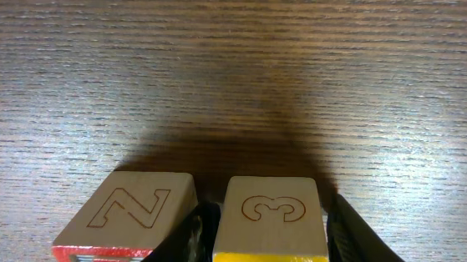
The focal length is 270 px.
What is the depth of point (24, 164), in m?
0.096
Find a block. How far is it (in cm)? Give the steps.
Position in the image: (271, 235)
Opposite edges: (220, 222), (322, 222)
Span in pixels = 322 − 220 = 102 px
Real span ≈ 2.9 cm
Distance from the camera = focal length × real span ÷ span in pixels = 270 × 2.9 ÷ 102 = 7.7 cm
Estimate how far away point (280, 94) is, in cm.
7.9
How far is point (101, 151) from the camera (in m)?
0.092
